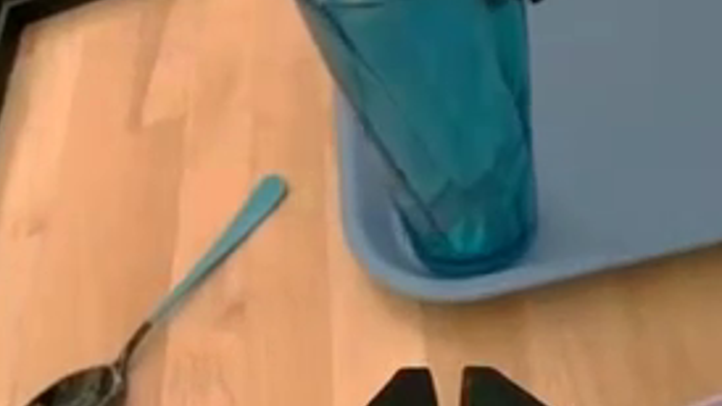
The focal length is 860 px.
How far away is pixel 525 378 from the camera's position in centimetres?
37.5

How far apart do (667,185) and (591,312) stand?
75mm

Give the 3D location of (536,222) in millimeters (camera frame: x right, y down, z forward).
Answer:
(84, 10, 411)

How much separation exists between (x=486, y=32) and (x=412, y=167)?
6.6 centimetres

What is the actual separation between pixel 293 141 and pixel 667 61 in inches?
8.40

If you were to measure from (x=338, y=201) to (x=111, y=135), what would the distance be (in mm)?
190

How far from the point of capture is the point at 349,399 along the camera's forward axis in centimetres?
39.9

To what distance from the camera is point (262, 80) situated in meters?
0.556

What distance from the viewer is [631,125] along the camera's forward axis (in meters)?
0.433

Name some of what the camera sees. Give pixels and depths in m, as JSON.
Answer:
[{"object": "teal cup", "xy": [428, 80], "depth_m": 0.316}]

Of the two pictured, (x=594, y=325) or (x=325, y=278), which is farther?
(x=325, y=278)

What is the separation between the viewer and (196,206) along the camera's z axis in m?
0.509

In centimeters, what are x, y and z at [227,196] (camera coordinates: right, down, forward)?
(-7.8, -0.3, 50.5)

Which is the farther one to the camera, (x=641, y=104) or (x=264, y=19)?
(x=264, y=19)

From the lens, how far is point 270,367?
42.4 cm

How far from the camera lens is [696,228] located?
1.203 ft

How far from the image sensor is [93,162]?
22.25 inches

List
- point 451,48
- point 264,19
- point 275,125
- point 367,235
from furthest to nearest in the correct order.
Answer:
point 264,19
point 275,125
point 367,235
point 451,48
